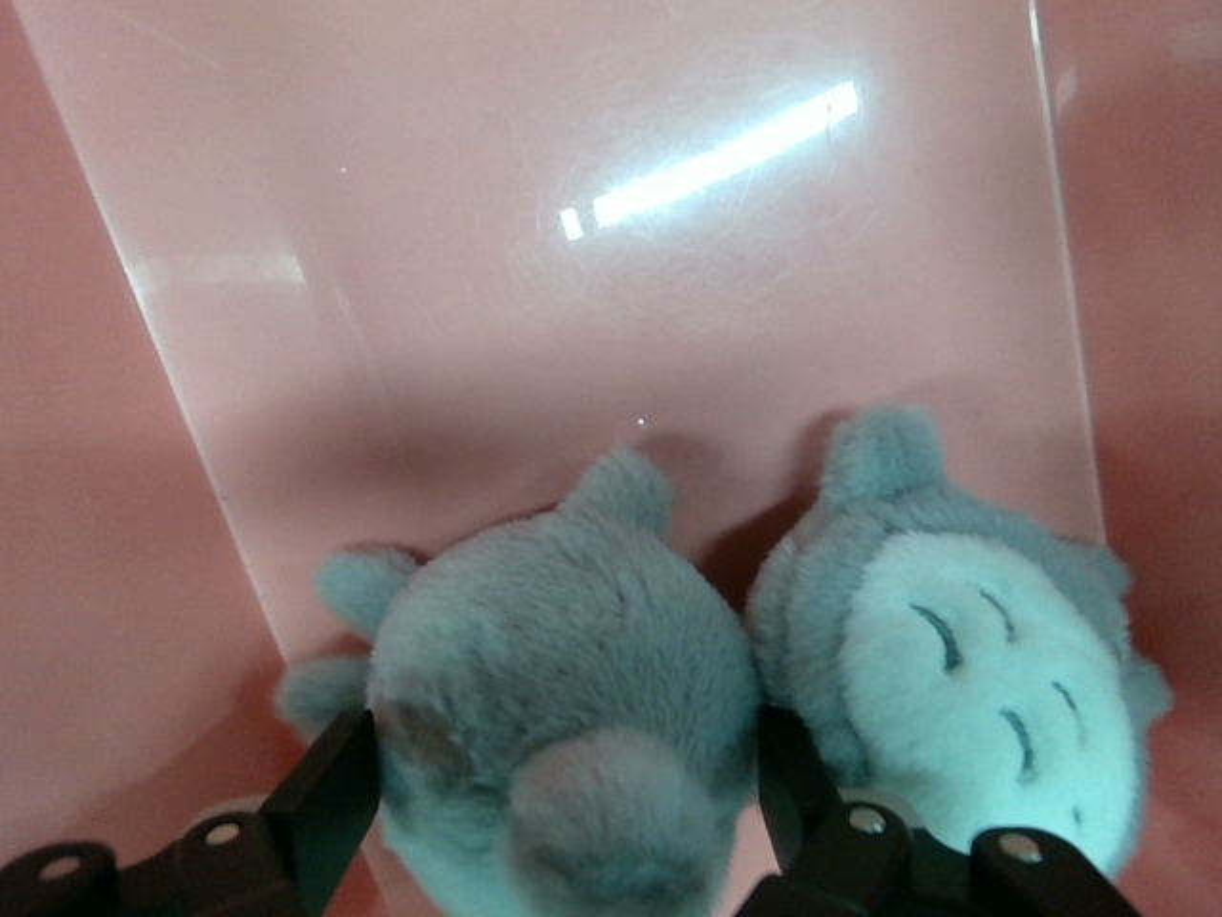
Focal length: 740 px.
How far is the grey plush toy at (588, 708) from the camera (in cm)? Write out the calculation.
Actual size: about 7.4 cm
Edges: (382, 784), (748, 650)
Size in the image = sqrt((748 - 382)^2 + (784 - 650)^2) = 390 px
Distance = focal length * actual size / size in the image = 740 * 7.4 / 390 = 14.0 cm
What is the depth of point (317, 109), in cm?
16.6
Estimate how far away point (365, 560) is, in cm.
18.4
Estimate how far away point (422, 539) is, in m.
0.19
